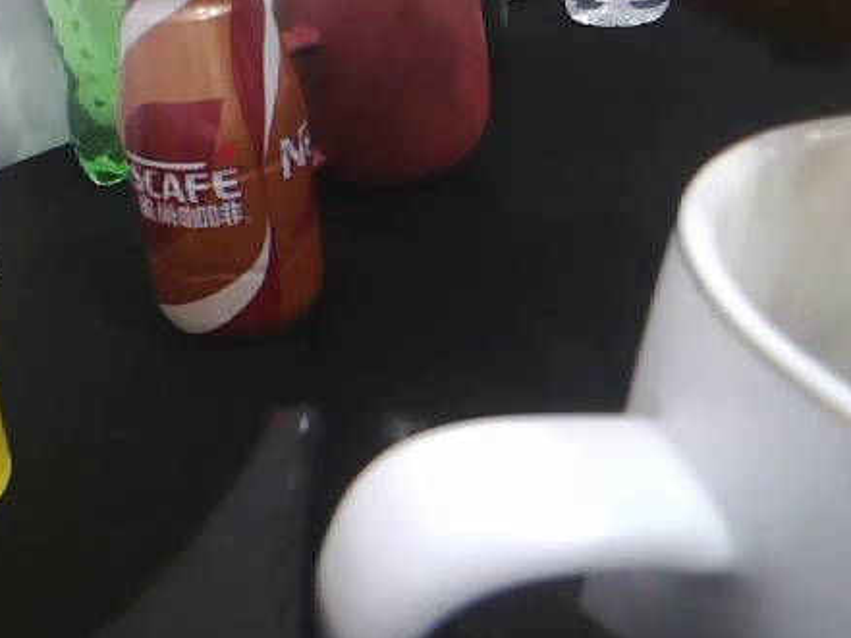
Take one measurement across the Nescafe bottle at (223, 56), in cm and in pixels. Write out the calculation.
Real size ≈ 4.5 cm
Edge pixels: (122, 75), (279, 47)
Size in pixels = √((279 - 122)² + (75 - 47)²) = 159 px
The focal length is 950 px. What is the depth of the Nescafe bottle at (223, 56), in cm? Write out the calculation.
Distance from the camera = focal length · real size / size in pixels = 950 · 4.5 / 159 = 26.9 cm
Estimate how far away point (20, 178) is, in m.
0.411
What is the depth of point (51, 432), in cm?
26.4
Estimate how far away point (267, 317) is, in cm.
28.6
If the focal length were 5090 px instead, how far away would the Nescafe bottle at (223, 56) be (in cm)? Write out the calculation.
Distance from the camera = focal length · real size / size in pixels = 5090 · 4.5 / 159 = 144.1 cm
